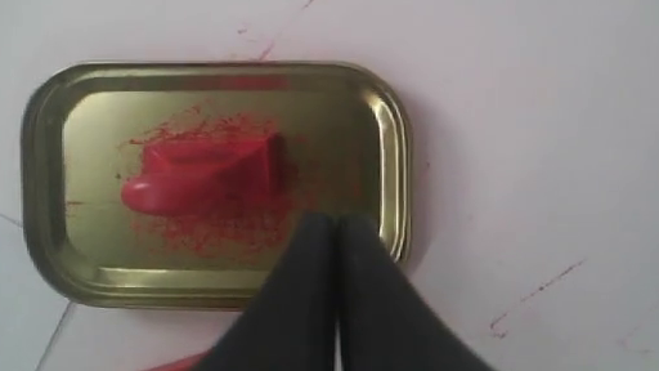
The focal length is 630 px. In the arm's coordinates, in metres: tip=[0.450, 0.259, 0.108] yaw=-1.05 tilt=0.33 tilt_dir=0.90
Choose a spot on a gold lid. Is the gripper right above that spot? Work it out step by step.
Gold lid: pixel (352, 117)
Spot straight below the gripper: (358, 199)
Error right in the image ≈ -0.003 m
Error up in the image ≈ 0.028 m
Image right, in the arm's axes = (cos(yaw), sin(yaw)) = (cos(-1.05), sin(-1.05)) = (0.498, -0.867)
Image up, in the arm's axes = (-sin(yaw), cos(yaw)) = (0.867, 0.498)
Move = error right × image right + error up × image up = -0.003 × (0.498, -0.867) + 0.028 × (0.867, 0.498) = (0.023, 0.017) m
New position = tip + move = (0.450, 0.259) + (0.023, 0.017) = (0.473, 0.276) m
Length of the move = √(0.023² + 0.017²) = 0.029 m
Lined up (within 0.02 m)? 0.029 ≥ 0.02, so no
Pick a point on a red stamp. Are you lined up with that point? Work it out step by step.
Red stamp: pixel (204, 173)
Spot straight below the gripper: (358, 199)
Error right in the image ≈ -0.055 m
Error up in the image ≈ 0.007 m
Image right, in the arm's axes = (cos(yaw), sin(yaw)) = (cos(-1.05), sin(-1.05)) = (0.498, -0.867)
Image up, in the arm's axes = (-sin(yaw), cos(yaw)) = (0.867, 0.498)
Move = error right × image right + error up × image up = -0.055 × (0.498, -0.867) + 0.007 × (0.867, 0.498) = (-0.021, 0.051) m
New position = tip + move = (0.450, 0.259) + (-0.021, 0.051) = (0.429, 0.310) m
Length of the move = √((-0.021)² + 0.051²) = 0.055 m
Lined up (within 0.02 m)? 0.055 ≥ 0.02, so no
